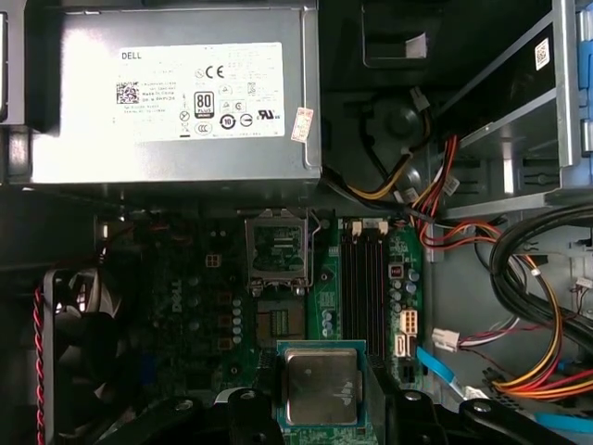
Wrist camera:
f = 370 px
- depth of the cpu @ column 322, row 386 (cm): 14.9
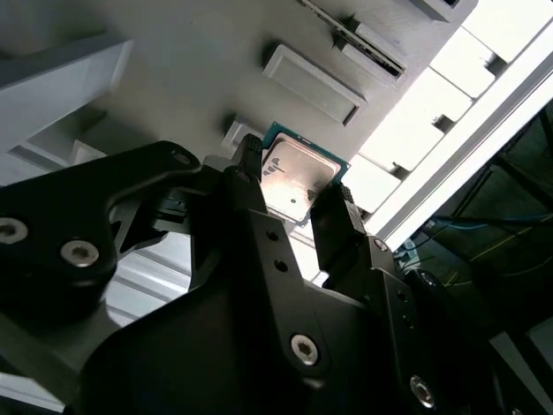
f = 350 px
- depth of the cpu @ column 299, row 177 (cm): 15.0
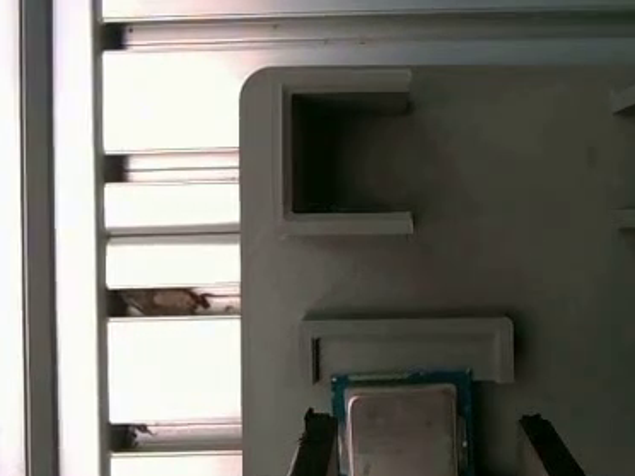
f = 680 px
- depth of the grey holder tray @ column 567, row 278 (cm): 18.9
